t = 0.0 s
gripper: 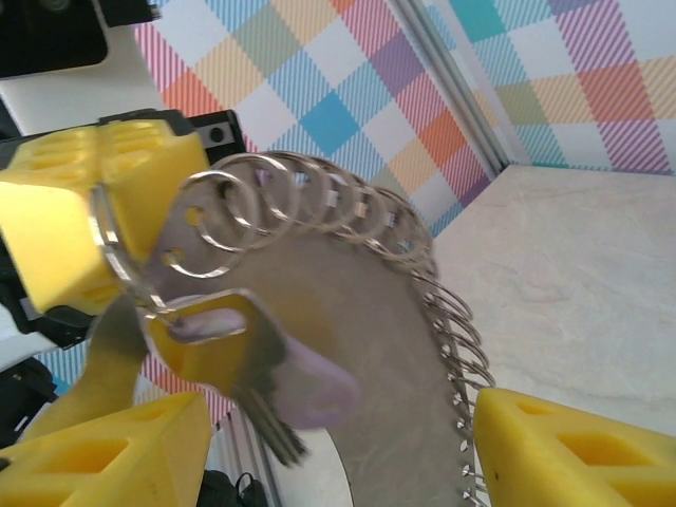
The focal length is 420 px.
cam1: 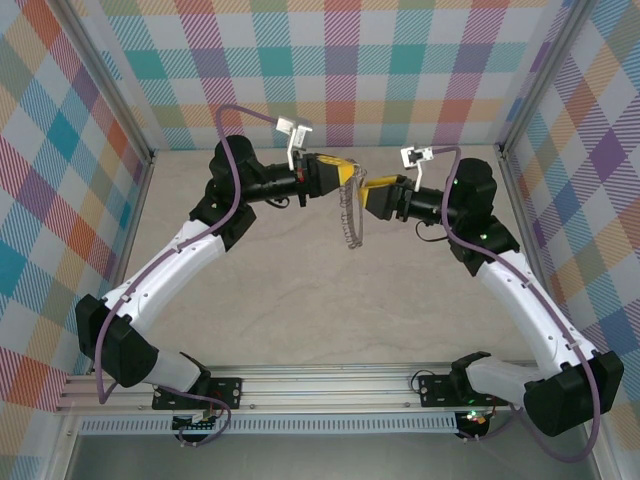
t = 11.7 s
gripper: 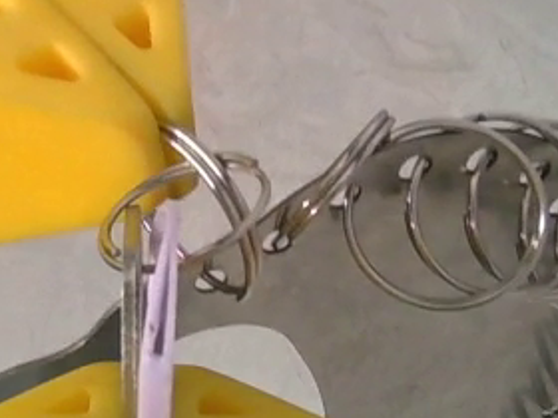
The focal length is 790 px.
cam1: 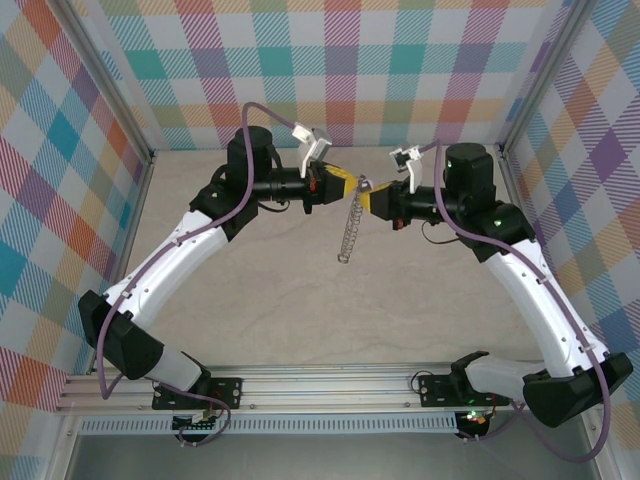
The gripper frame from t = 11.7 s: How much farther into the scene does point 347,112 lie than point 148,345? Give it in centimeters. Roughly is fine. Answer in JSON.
{"answer_cm": 55}

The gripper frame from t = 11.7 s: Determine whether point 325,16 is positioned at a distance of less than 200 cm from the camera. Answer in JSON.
{"answer": true}

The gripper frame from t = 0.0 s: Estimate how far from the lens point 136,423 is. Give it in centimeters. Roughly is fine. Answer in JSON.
{"answer_cm": 7}

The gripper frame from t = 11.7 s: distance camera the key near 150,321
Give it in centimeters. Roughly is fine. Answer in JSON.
{"answer_cm": 7}

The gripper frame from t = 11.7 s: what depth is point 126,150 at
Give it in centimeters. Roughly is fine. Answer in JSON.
{"answer_cm": 8}

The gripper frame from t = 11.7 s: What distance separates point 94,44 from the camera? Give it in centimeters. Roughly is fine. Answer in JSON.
{"answer_cm": 9}

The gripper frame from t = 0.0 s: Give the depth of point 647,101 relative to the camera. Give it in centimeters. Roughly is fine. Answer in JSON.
{"answer_cm": 54}

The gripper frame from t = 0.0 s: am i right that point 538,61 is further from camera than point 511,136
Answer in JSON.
{"answer": false}

